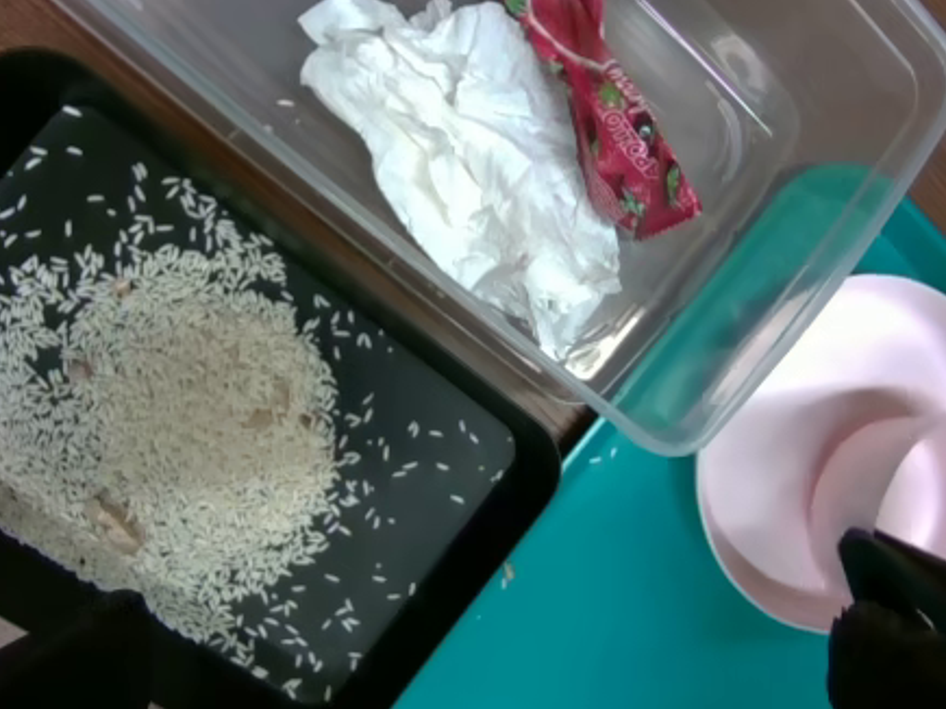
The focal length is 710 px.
am i left of the red wrapper @ [614, 118]
Reply YES or NO.
YES
Please give the three-axis offset from the jaws to the napkin @ [475, 164]. [cm]
About 0.9 centimetres left, 2.3 centimetres up and 23.4 centimetres forward.
How far away along the pointing direction is the red wrapper @ [614, 118] from the gripper fingertips in cm?
Still 22.7 centimetres.
How far should I advance the hand so its fingertips are level with the black tray @ [494, 499] in cm?
About 21.3 centimetres.
